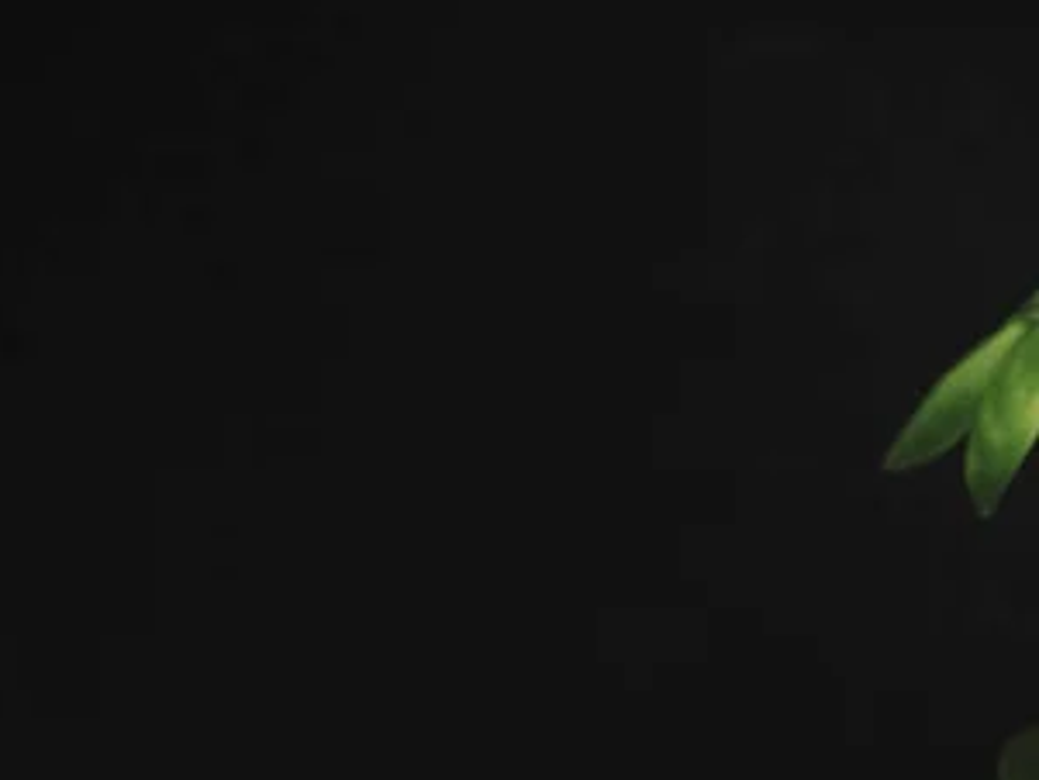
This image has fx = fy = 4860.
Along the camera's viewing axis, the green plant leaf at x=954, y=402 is seven hundred eighty-two millimetres out.
